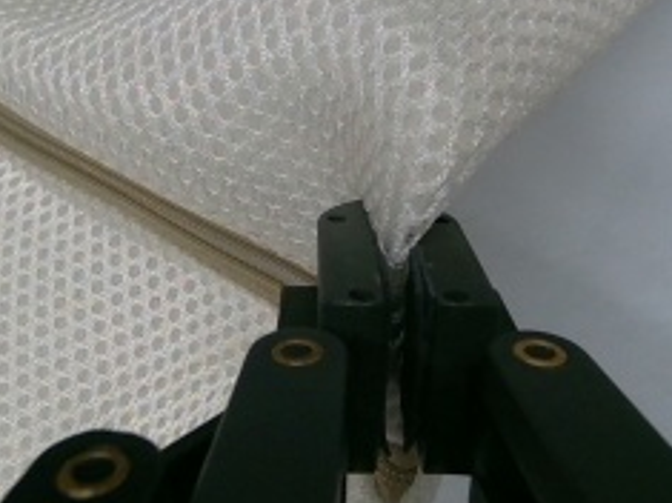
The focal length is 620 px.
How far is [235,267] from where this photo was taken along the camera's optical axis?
142 millimetres

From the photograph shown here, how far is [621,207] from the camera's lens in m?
0.17

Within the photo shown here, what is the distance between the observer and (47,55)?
0.477 ft

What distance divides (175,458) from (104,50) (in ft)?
0.33

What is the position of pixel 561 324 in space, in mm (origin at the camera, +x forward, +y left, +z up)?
(159, -57, -18)

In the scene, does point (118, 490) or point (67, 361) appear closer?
point (118, 490)

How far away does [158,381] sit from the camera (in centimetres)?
14.0

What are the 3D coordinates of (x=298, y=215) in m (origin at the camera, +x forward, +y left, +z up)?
(0.127, 0.008, 0.007)

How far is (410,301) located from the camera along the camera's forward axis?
0.09 meters

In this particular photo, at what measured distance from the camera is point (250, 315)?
0.14 meters

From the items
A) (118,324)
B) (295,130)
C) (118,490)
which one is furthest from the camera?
(118,324)

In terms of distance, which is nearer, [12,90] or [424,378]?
[424,378]

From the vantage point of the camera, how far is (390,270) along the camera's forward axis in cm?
9.6

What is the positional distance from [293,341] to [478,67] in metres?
0.05

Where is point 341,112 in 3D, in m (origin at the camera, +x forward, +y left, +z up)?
(0.104, -0.001, 0.023)

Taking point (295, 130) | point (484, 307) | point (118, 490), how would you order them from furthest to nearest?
point (295, 130) → point (484, 307) → point (118, 490)

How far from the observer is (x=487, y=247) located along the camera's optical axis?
0.17 m

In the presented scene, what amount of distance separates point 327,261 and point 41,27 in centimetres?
11.4

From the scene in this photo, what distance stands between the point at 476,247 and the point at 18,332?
120 mm

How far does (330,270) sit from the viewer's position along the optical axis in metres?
0.09

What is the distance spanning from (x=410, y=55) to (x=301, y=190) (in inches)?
1.48

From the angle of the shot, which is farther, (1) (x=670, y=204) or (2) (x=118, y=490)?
(1) (x=670, y=204)

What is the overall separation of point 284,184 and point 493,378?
6.7 centimetres
